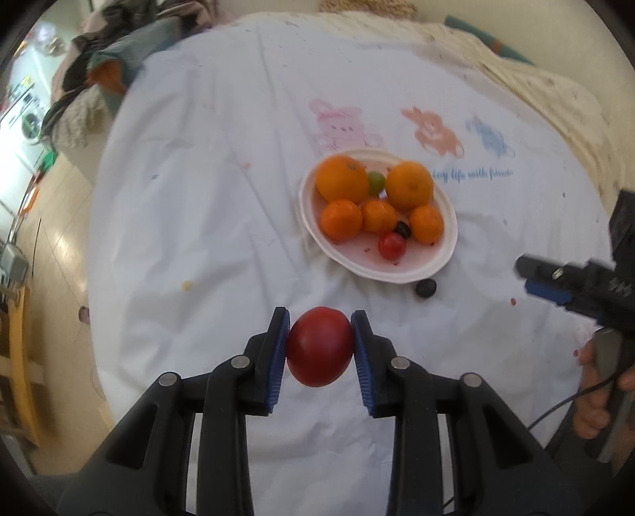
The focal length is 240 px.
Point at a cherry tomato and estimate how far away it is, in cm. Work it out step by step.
Location: (320, 343)
Opposite edges: (288, 336), (351, 357)
Apparent size = sqrt((351 - 288)**2 + (357 - 336)**2) = 66 px
Physical size ~ 3.0 cm
Depth = focal length * physical size / apparent size = 240 * 3.0 / 66 = 10.9 cm
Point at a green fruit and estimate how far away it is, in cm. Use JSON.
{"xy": [376, 178], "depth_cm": 29.0}
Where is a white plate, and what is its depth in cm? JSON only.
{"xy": [358, 255], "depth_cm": 26.4}
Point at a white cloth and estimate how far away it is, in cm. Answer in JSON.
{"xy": [221, 126], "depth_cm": 31.6}
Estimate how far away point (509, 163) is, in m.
0.355
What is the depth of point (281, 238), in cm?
25.5
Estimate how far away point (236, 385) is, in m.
0.066
